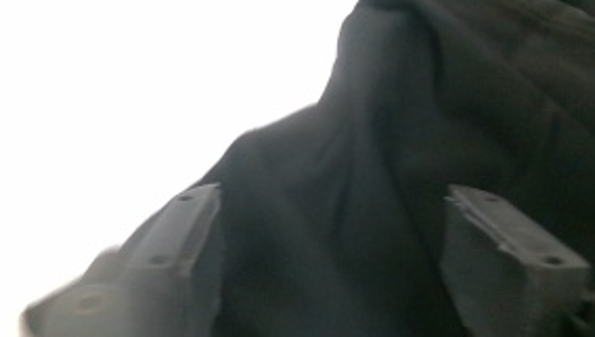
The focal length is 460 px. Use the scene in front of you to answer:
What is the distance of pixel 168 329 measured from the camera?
0.07m

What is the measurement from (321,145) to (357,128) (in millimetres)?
15

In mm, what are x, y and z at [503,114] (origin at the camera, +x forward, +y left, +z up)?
(179, -80, 21)

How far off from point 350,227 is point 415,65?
7.5 cm

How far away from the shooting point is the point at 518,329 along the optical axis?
0.246 feet

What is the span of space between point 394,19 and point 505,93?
54mm

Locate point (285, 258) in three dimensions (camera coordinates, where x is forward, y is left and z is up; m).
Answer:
(0.157, 0.004, -0.031)

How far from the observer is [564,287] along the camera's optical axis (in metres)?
0.07

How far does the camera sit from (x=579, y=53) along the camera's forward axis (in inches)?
7.34

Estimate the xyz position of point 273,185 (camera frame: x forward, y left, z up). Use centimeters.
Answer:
(16.9, 0.9, -0.6)

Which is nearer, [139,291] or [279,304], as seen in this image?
[139,291]

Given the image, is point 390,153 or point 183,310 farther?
point 390,153

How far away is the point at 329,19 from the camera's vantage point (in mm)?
235

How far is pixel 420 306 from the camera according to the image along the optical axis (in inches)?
5.55

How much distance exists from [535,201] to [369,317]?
8.0cm

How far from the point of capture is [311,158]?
177 mm

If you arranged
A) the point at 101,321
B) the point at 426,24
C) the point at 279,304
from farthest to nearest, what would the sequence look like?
the point at 426,24, the point at 279,304, the point at 101,321

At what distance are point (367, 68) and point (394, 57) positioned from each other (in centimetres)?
1.2

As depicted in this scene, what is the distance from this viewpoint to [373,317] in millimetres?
140

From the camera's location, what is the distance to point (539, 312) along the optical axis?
0.235 ft

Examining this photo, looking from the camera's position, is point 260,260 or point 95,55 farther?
point 95,55

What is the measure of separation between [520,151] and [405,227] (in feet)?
0.18

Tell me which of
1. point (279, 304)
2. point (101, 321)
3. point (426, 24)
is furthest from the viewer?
point (426, 24)
